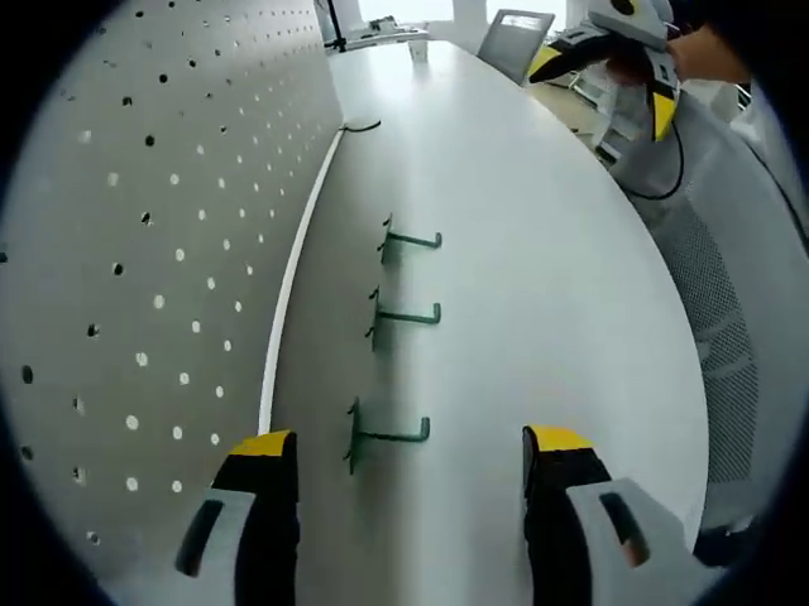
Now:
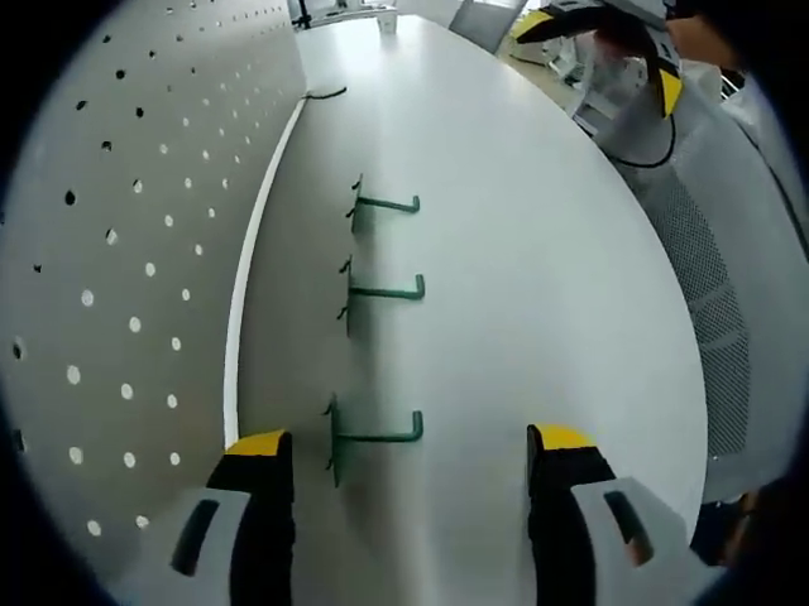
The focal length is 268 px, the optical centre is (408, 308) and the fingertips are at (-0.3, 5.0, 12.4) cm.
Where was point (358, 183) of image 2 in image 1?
[388, 220]
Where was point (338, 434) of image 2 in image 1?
[358, 431]
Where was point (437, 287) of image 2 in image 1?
[455, 311]
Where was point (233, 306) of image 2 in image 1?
[274, 322]
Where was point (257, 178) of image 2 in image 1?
[299, 209]
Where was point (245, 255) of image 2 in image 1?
[287, 280]
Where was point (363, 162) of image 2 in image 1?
[394, 196]
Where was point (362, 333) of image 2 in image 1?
[385, 350]
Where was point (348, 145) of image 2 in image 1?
[380, 179]
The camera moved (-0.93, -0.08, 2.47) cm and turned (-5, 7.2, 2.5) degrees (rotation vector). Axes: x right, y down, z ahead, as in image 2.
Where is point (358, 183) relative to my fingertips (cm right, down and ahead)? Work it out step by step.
Match in image 1: (388, 220)
Lens distortion: too large to triangulate
Depth ≈ 16.9 cm
Right of the camera ≈ -3.4 cm
Down from the camera ≈ -8.7 cm
Offset = (right, down, depth) − fingertips = (-3.4, -8.7, 16.9) − (-0.3, 5.0, 12.4) = (-3.1, -13.7, 4.5) cm
Between the fingers? no
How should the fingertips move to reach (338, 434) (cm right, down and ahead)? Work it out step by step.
Match in image 1: (358, 431)
Lens distortion: small
Without the rotation = (358, 431) rotated by (5, -7.2, -2.5) degrees = (330, 410)
Shift in y = 410 − 434 = -24 px
Pixels from centre = 410 − 308 = 102 px
Depth = (focal length × move down − pixels from centre × move ahead) / shift = (268 × (-0.08) − 102 × 2.47) / (-24) = (-21.44 − 251.94) / (-24) = -273.38 / (-24) = 11.4 cm
Right of the camera ≈ -3.3 cm
Down from the camera ≈ 6.0 cm
Offset = (right, down, depth) − fingertips = (-3.3, 6.0, 11.4) − (-0.3, 5.0, 12.4) = (-3.0, 1.0, -1.0) cm
Between the fingers? maybe
